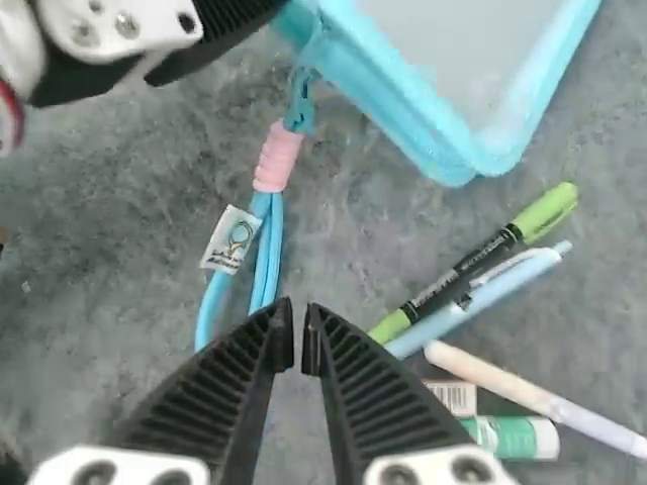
How far does the green marker located at <475, 265> lie from the point of view of this shot? Around 23.7 cm
what is distance between the light blue pen located at <479, 293> and the green marker located at <475, 265> Around 1.5 cm
What depth would a depth sensor at the camera report for the pink bead located at <277, 156>? Around 21.5 cm
Judge whether the light blue pen located at <479, 293> lies more than 10 cm away from the camera. (yes/no) Yes
